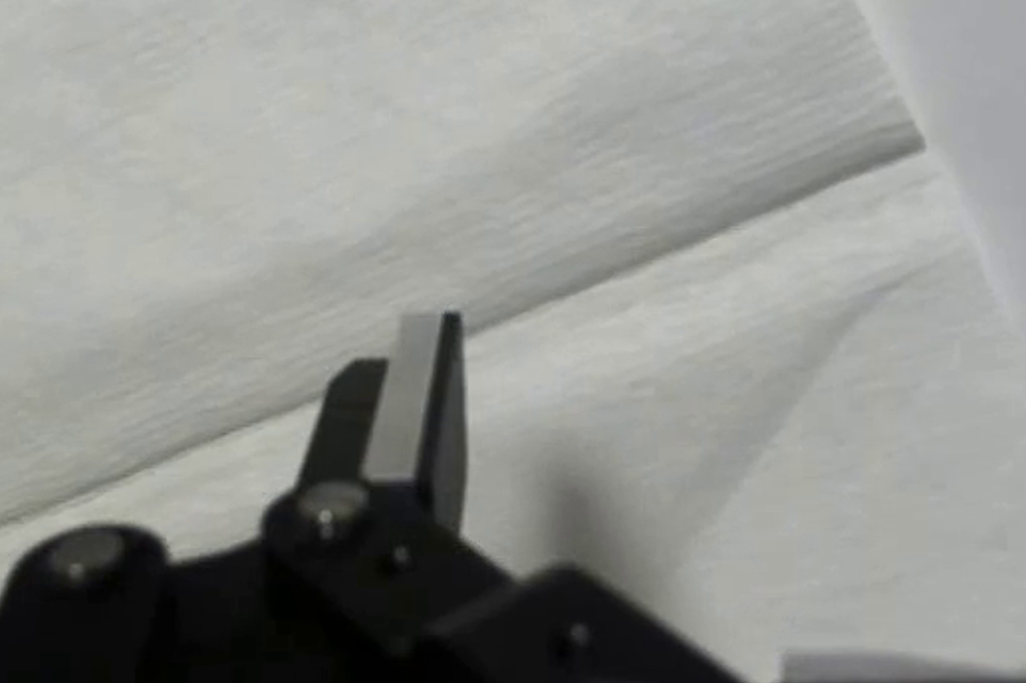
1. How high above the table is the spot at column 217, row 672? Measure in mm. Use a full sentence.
Measured up from the table, the spot at column 217, row 672 is at 84 mm.
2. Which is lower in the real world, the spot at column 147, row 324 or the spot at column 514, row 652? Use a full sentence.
Of the spot at column 147, row 324 and the spot at column 514, row 652, the spot at column 147, row 324 is lower.
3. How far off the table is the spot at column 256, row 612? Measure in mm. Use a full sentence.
The spot at column 256, row 612 is 80 mm above the table.
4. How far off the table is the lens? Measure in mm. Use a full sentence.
The lens's height over the table is 166 mm.
